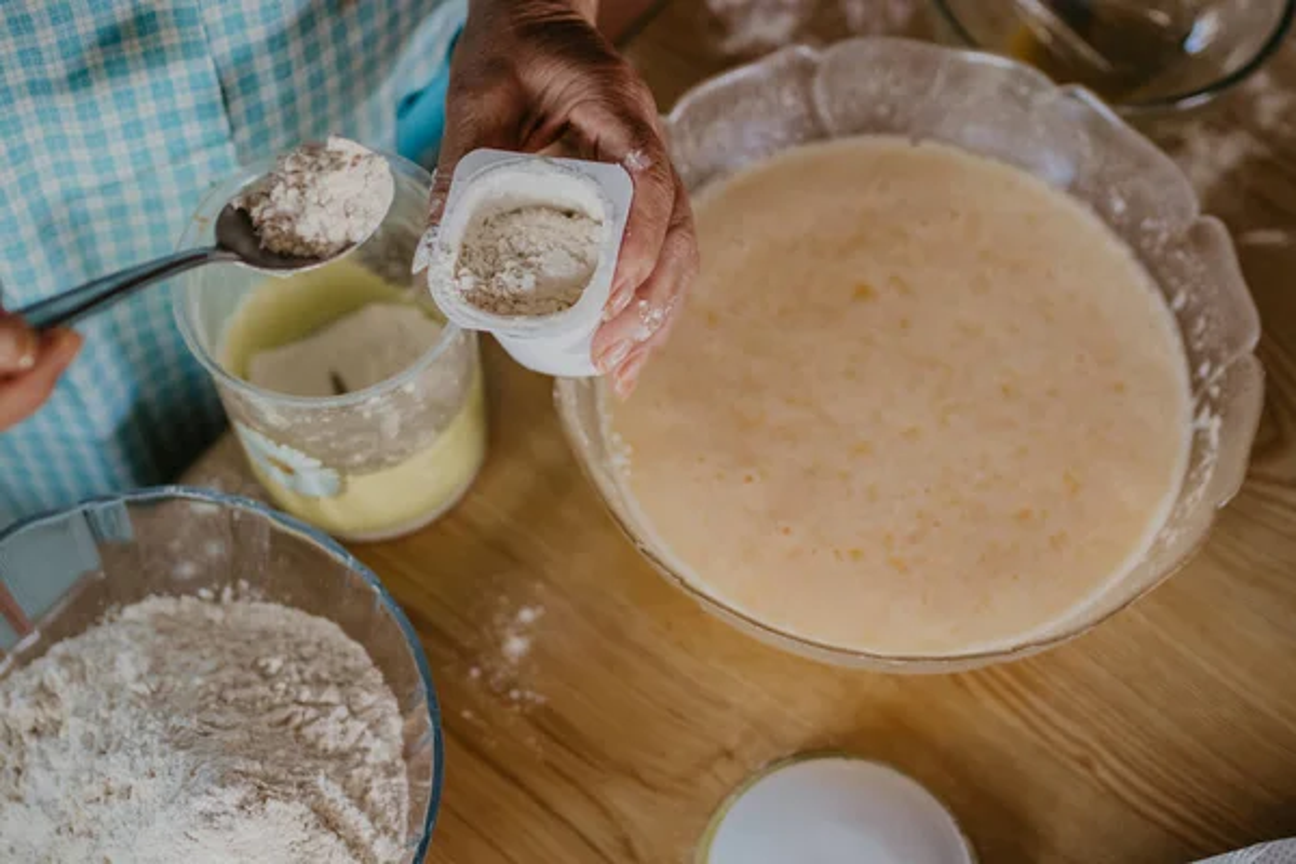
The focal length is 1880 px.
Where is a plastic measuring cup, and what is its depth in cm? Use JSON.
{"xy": [515, 193], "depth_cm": 55.8}
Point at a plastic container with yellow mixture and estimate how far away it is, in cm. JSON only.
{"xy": [340, 422], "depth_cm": 58.8}
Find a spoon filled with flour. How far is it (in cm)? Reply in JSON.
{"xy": [260, 227], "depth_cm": 58.0}
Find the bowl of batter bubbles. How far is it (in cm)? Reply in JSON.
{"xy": [873, 383], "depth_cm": 67.6}
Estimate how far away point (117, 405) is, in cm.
71.1
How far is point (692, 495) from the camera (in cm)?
65.4
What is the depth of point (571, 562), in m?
0.647
